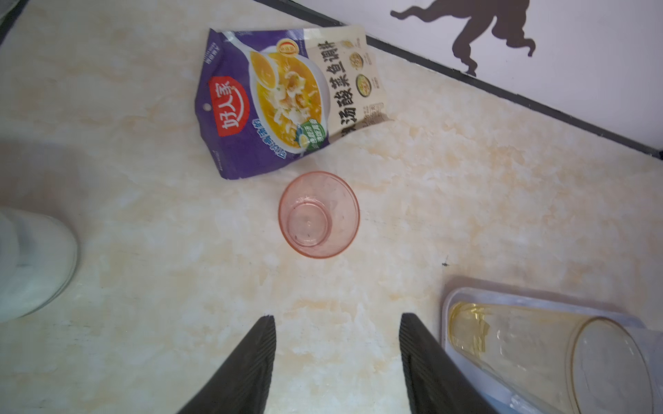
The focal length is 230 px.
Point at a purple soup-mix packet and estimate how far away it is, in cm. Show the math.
Pixel: (291, 88)
Edge pixels: (195, 111), (376, 67)
Apparent size = sqrt((376 - 195)**2 + (111 - 67)**2) = 186 px
Real size ~ 22.9 cm
Depth = focal length * real size / apparent size = 230 * 22.9 / 186 = 28.3 cm
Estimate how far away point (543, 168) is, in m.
0.405
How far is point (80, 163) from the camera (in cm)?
23.2
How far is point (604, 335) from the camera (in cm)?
19.1
